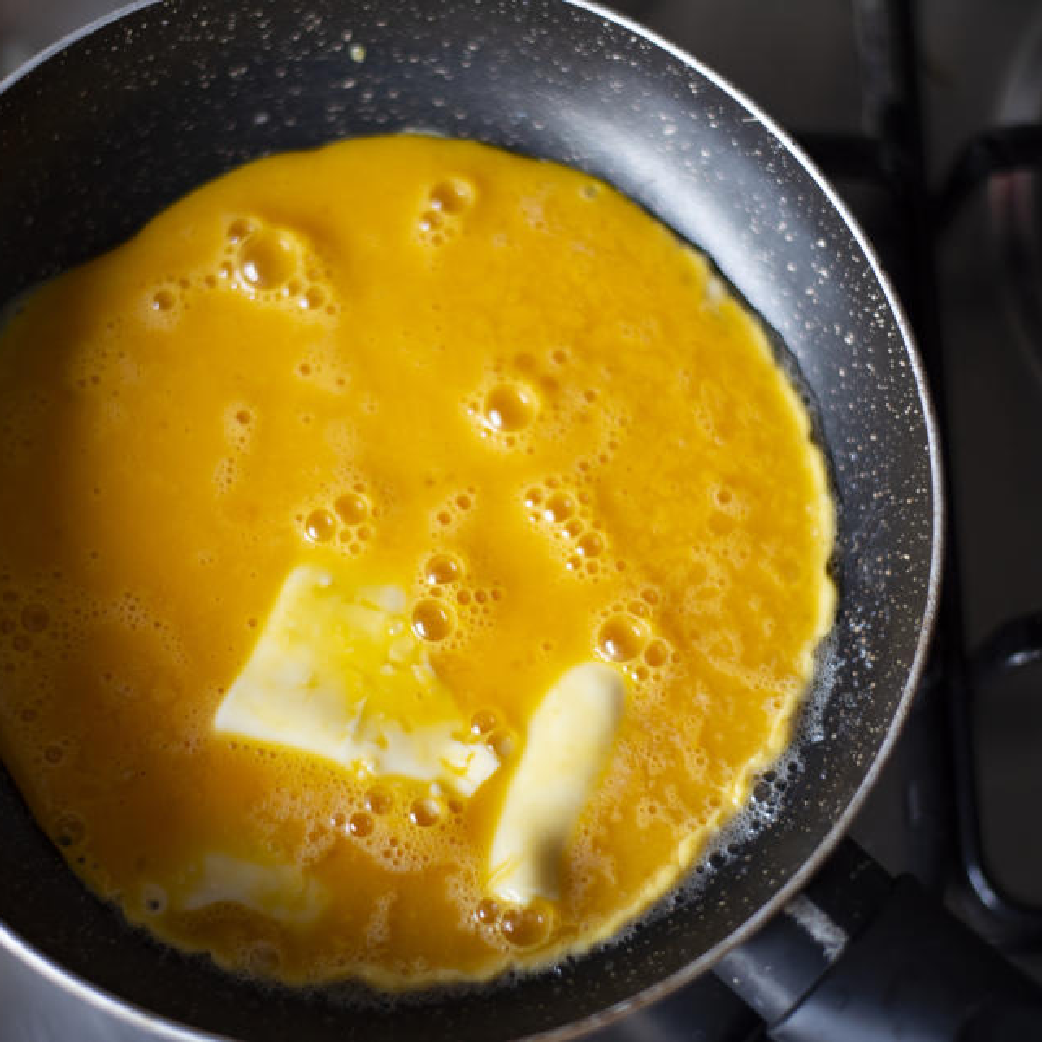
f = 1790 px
Q: What's the as-the-crow-flies distance from the melting butter pat seen at x=351, y=686 to the beaten egg seen at x=384, y=564, in cm?
A: Straight line: 2.4 centimeters.
Q: How wide do my fingers need to spread to hold the melting butter pat seen at x=351, y=686, in cm?
A: Just about 3.3 centimeters.
Q: Give me the longest visible dimension of the melting butter pat seen at x=351, y=686. (in cm)
A: Looks like 4.8 centimeters.
